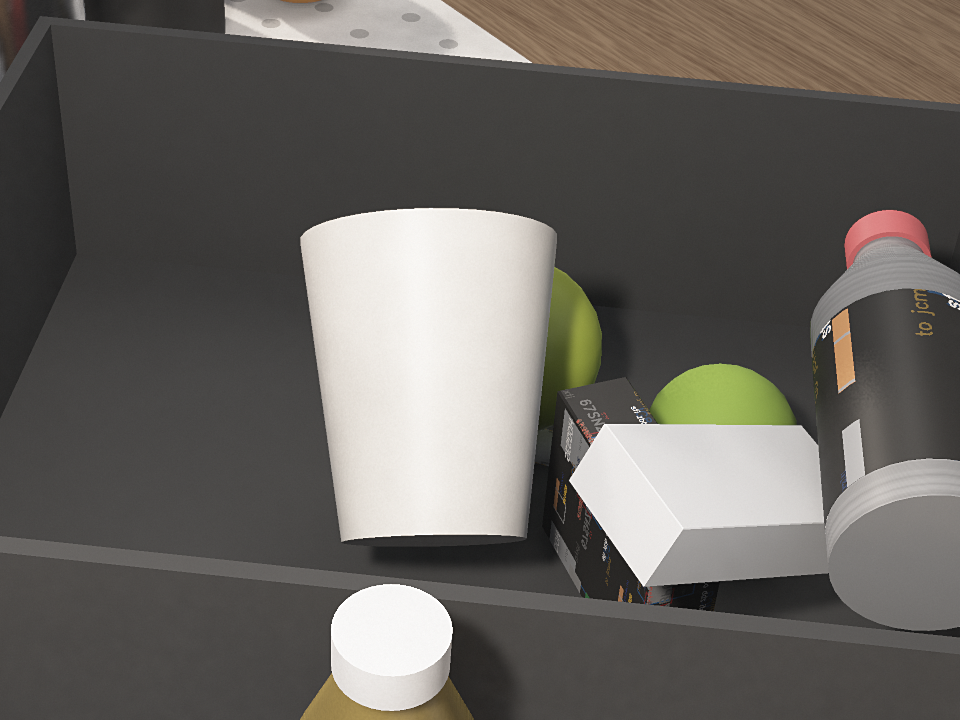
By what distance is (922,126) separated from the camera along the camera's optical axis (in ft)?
2.30

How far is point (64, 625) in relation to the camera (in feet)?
1.63

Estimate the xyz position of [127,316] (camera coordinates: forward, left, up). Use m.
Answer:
(0.749, 0.154, 0.019)

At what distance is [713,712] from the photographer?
495 millimetres

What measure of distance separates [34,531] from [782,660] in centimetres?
30.4

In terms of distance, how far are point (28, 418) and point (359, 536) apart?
19.4cm

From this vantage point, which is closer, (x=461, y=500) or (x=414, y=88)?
(x=461, y=500)

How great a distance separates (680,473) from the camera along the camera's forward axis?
0.53 metres

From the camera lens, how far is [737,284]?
76.0cm

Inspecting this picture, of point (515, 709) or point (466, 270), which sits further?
point (466, 270)

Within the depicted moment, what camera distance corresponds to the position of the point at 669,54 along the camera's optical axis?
284.6cm

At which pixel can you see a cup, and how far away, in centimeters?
[430, 370], 56.0 centimeters

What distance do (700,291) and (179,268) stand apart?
235mm

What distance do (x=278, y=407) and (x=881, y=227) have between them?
255mm

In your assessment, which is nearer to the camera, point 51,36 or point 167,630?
point 167,630

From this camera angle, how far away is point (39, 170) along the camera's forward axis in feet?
2.34

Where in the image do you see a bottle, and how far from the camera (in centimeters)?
(891,426), 51.8 centimeters

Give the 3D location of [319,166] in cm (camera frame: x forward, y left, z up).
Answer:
(74.0, 6.9, 8.4)

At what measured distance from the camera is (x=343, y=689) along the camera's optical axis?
42.3 cm
